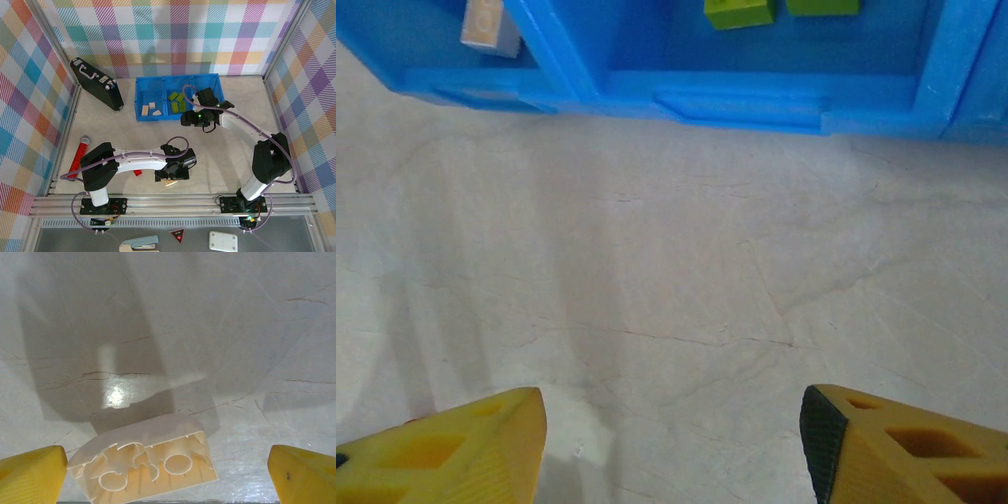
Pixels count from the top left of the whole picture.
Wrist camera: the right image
(1) What forward distance along the tool axis separates the fingertips from the blue bin at <746, 105>?
(A) 0.070 m
(B) 0.111 m
Solution: (B)
(2) Give the lateral move that would center the gripper on the blue bin at <746, 105>.
(A) left: 0.030 m
(B) right: 0.030 m
Solution: (B)
